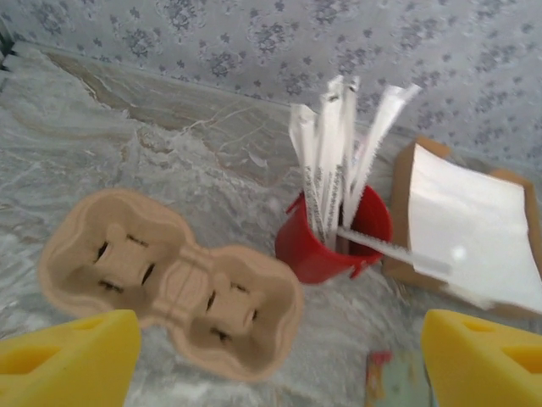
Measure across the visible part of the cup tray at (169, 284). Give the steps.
Real size ≈ 21.3 cm
Edge pixels: (54, 234), (296, 332)
Size in the image = sqrt((296 - 54)^2 + (332 - 234)^2) = 261 px
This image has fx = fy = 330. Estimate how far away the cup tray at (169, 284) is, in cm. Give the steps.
Depth = focal length * real size / size in the image = 330 * 21.3 / 261 = 26.9 cm
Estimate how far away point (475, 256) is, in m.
0.439
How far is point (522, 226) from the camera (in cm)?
48.9
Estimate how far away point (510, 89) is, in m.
0.480
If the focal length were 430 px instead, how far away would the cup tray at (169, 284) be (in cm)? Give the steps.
Depth = focal length * real size / size in the image = 430 * 21.3 / 261 = 35.1 cm
